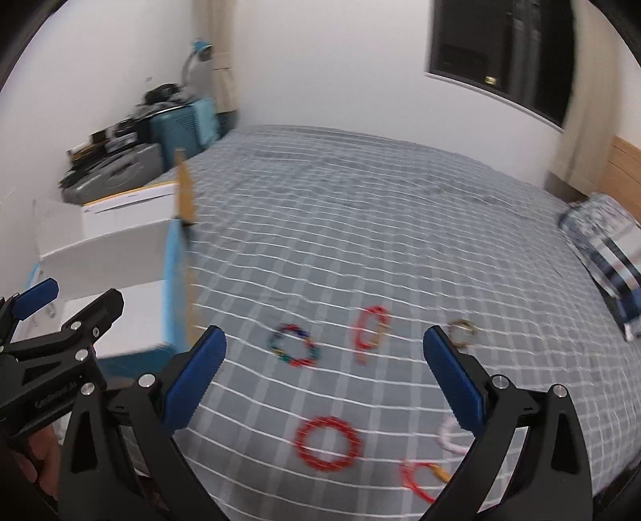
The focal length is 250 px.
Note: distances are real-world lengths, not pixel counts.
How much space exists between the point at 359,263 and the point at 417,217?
0.295 m

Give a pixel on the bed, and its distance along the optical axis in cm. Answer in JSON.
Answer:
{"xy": [381, 224], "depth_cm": 60.6}

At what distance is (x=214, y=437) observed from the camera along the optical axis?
20.7 cm

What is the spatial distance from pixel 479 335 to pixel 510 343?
73 mm

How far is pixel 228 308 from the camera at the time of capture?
35.3 cm

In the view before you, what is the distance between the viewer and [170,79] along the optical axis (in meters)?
0.839

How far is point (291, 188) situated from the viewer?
721mm

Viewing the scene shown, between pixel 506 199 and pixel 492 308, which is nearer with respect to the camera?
pixel 492 308

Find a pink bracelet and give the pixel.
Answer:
(446, 434)

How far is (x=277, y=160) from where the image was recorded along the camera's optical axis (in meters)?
0.901

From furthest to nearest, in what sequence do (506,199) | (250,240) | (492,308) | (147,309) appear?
(506,199) → (250,240) → (492,308) → (147,309)

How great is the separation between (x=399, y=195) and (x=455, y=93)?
664 mm

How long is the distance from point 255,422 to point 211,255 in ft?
1.068

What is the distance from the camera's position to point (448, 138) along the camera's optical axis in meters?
0.967

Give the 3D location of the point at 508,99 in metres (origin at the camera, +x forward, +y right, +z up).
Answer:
(0.732, 0.855, 0.764)

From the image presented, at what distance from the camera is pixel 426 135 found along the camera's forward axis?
3.249 ft

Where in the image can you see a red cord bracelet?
(370, 327)

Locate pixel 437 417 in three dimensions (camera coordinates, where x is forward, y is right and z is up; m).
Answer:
(0.247, 0.141, -0.199)

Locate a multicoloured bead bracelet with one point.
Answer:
(294, 346)

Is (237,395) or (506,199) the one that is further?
(506,199)

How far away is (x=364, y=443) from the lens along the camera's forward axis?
227 mm

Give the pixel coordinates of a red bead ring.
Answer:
[327,443]

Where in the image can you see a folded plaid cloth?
[613, 256]
